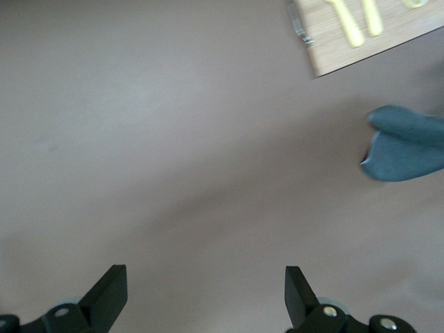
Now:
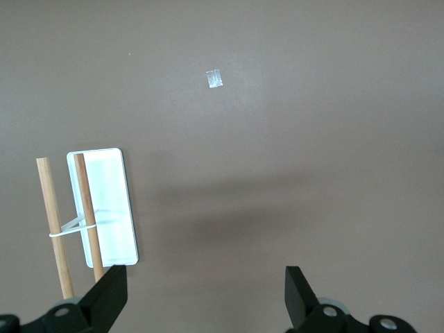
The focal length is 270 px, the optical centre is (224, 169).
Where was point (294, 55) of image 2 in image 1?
[125, 104]
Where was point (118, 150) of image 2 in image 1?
out of view
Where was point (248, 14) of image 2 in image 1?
[61, 74]
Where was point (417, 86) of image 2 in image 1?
[254, 104]
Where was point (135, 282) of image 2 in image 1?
out of view
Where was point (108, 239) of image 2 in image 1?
out of view
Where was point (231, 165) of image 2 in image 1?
[97, 229]
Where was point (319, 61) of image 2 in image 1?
[153, 104]
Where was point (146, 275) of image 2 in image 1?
out of view
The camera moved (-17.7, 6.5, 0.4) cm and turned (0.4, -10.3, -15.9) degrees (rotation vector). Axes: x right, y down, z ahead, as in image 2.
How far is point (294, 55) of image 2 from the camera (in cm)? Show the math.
In image 1: (125, 104)
Lens distortion: small
Without the rotation = (125, 104) rotated by (-0.4, 10.3, 15.9) degrees = (197, 92)
Parallax in x = 197 - 294 = -97 px
Pixels from centre = 197 - 224 = -27 px
Depth = (focal length * move right - pixels from centre * move ahead) / parallax = (270 * (-17.7) - (-27) * 0.4) / (-97) = (-4779 - (-10.8)) / (-97) = -4768.2 / (-97) = 49.2 cm
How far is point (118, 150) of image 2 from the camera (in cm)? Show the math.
In image 1: out of view, so can't triangulate
Depth ~ 51.2 cm
